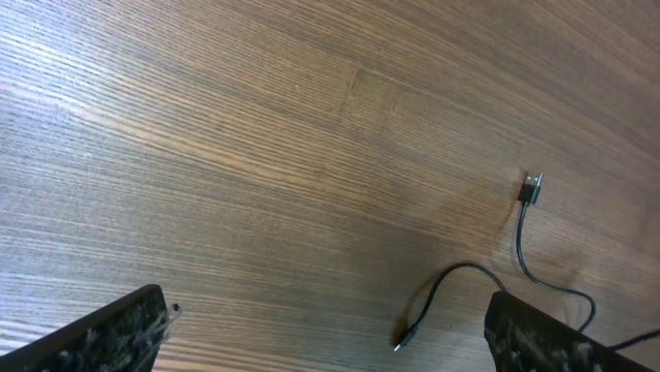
Question: Is the plug at [530, 188] leftwards compared to the claw? Answer in JSON.
Answer: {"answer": false}

Question: How much reach is still needed along the approach axis to get level with the plug at [530, 188]? [millimetres] Answer in JSON.
Answer: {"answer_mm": 204}

